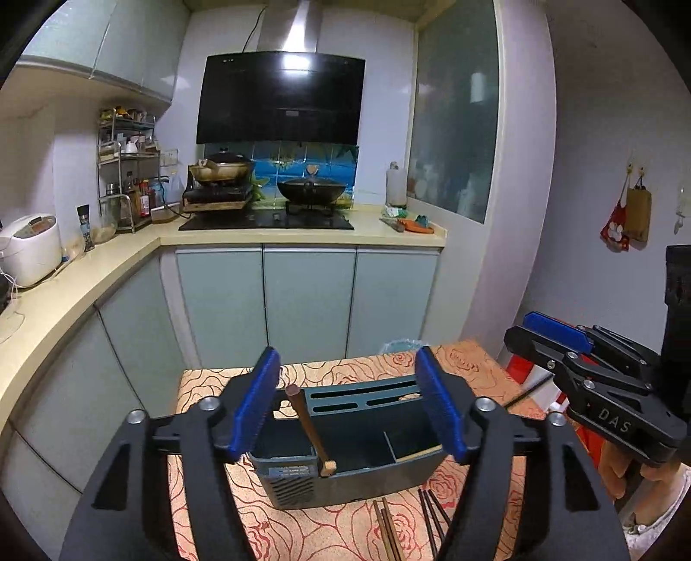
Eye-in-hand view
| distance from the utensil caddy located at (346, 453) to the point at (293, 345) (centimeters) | 97.1 |
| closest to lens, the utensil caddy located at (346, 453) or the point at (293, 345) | utensil caddy located at (346, 453) |
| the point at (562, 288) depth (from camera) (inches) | 63.0 |
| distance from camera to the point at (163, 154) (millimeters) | 1119 |
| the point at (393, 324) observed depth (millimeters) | 1247 |
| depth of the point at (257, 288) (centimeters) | 103.6 |
